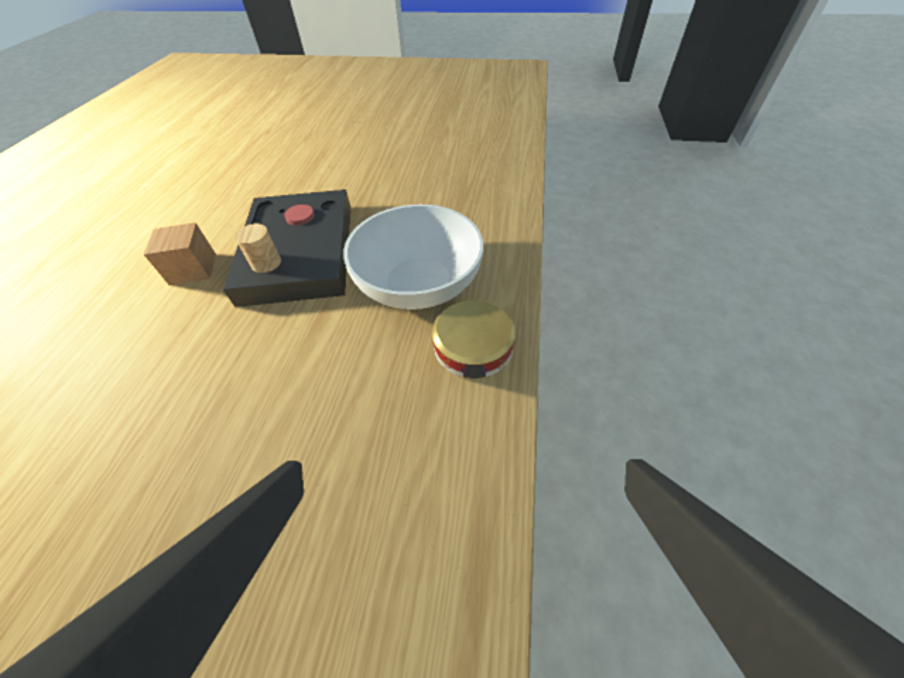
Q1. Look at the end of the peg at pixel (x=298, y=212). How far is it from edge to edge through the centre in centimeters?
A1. 3.7

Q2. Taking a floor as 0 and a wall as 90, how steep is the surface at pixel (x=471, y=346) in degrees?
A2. 0

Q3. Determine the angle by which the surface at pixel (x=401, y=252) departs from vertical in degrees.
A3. 57

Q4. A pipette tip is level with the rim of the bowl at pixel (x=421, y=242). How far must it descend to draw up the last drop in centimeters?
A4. 5.4

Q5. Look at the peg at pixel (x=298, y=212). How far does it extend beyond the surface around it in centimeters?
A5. 0.7

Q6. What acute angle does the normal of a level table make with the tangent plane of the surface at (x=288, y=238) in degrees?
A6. 90

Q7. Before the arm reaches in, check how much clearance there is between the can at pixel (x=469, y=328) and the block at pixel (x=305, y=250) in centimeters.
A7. 13.5

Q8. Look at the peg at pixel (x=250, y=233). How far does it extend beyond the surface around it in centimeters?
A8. 4.4

